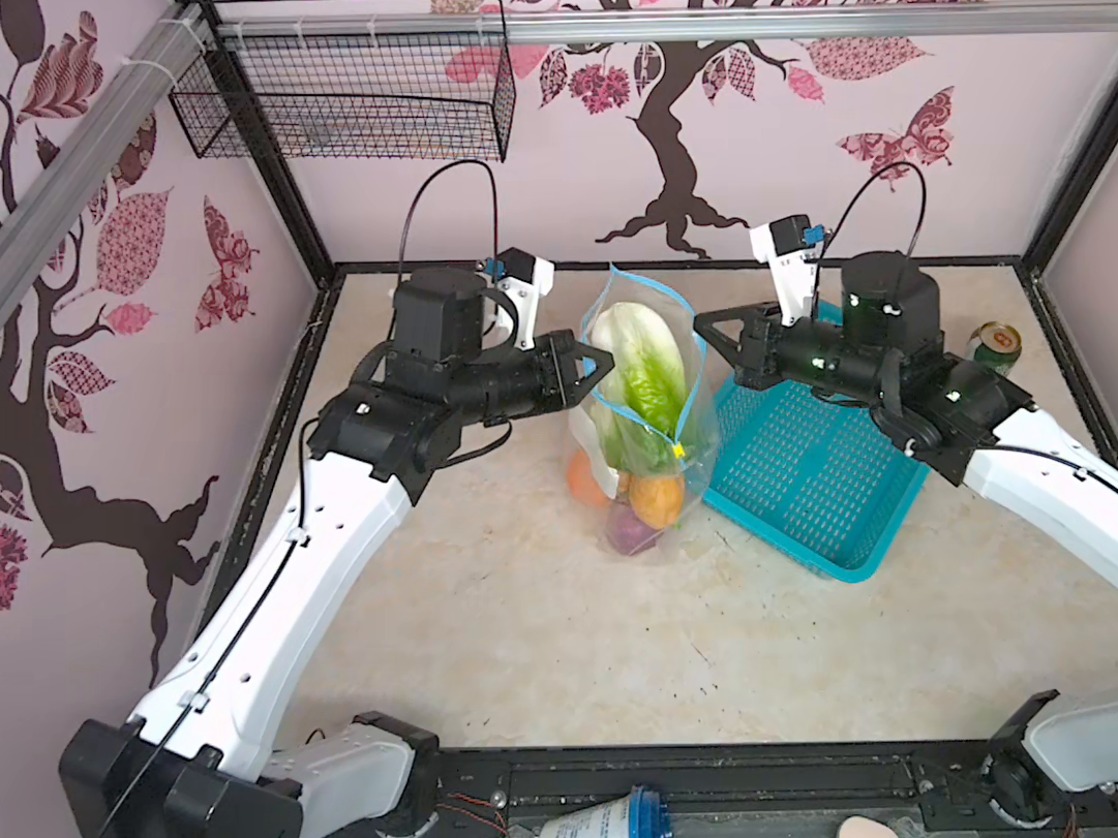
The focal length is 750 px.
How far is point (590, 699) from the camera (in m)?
0.828
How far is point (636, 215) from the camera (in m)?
1.216
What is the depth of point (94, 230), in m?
0.773
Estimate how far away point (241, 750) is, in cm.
40.2
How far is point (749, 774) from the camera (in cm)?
78.5
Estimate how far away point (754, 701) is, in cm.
82.3
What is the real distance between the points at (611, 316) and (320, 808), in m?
0.474
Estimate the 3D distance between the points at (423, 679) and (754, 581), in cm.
39.6
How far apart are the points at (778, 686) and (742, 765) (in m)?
0.089
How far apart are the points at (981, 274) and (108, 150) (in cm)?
118.1
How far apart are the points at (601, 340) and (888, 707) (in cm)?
50.9
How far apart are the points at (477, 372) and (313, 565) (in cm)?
19.7
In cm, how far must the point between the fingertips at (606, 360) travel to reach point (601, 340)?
4.6
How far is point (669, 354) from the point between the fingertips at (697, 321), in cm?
6.1
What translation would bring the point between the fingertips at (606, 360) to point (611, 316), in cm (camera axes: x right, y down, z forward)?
0.2, -4.3, 5.2
